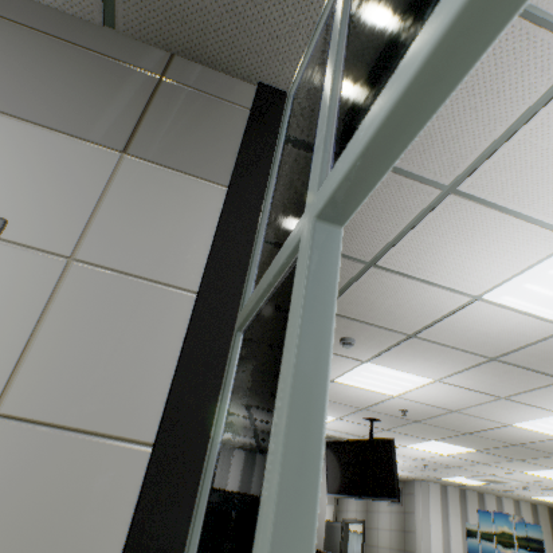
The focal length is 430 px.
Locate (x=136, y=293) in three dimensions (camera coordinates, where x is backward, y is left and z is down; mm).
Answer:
(-1477, 471, 51)

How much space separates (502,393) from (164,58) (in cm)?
554

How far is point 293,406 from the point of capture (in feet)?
2.25

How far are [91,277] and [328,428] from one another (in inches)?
325

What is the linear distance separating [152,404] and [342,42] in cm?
121

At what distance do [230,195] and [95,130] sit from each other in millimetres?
592

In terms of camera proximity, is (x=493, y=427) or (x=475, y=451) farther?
(x=475, y=451)

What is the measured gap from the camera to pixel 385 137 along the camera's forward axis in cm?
65

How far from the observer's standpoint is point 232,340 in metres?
1.46

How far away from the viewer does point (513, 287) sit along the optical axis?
3345mm

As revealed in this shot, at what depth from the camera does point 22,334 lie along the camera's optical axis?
1.32 m

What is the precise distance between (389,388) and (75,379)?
17.5 feet

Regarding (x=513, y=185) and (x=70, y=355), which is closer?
(x=70, y=355)

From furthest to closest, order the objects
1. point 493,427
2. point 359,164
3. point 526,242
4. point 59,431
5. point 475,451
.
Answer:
point 475,451 → point 493,427 → point 526,242 → point 59,431 → point 359,164

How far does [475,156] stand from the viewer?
2.27 m

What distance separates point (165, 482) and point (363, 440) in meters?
6.57

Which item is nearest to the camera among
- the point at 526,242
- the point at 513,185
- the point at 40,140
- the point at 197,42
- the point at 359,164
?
the point at 359,164

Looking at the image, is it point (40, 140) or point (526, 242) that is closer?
point (40, 140)

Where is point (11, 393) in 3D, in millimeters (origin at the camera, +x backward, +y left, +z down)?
(-1251, 735, 321)

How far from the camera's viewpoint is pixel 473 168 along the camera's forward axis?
93.0 inches

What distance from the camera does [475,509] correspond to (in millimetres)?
13399

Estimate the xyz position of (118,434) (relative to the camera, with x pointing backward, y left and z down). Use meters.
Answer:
(-1.29, 0.45, 0.45)

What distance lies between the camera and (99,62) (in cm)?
187
